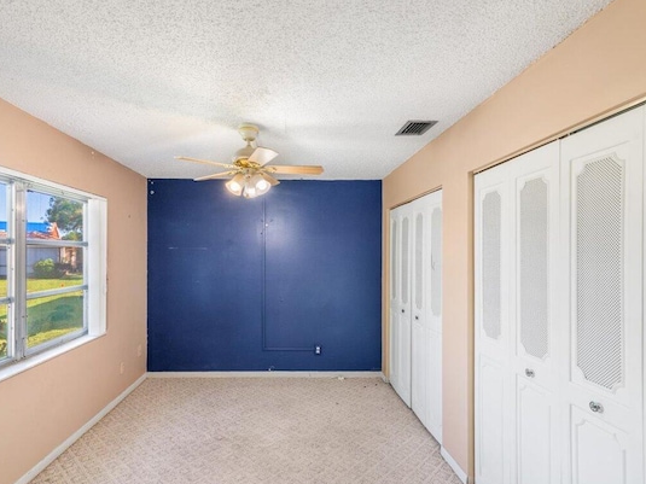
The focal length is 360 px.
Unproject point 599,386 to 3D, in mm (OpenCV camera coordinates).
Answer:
(1149, 605, 1588)

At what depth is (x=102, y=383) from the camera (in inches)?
134

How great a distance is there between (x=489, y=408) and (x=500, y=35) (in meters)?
2.15

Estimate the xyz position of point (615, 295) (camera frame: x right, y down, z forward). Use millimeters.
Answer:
(1153, 210, 1509)

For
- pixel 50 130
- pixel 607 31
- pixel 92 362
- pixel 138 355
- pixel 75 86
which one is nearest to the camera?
pixel 607 31

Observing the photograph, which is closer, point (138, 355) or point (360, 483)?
point (360, 483)

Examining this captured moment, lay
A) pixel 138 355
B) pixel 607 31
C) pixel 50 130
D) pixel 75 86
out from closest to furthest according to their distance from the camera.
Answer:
pixel 607 31, pixel 75 86, pixel 50 130, pixel 138 355

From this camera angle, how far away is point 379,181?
16.2ft

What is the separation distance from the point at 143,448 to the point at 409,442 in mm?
2260

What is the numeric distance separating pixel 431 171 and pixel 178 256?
3.32 m

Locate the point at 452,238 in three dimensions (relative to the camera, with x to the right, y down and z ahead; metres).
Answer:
(0.99, -0.03, 2.84)

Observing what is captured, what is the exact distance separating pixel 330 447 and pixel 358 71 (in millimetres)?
2858

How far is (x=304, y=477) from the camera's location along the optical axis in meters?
2.63

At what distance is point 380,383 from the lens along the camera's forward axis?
4574 millimetres

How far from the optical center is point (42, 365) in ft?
8.37

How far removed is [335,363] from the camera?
4.77 meters

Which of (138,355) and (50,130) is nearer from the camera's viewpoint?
(50,130)

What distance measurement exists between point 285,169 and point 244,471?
227cm

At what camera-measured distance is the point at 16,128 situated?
2.24m

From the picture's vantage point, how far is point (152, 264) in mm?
4602

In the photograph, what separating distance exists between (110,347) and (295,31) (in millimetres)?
3560

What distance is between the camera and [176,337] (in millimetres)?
4604

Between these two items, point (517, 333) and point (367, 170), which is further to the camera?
point (367, 170)
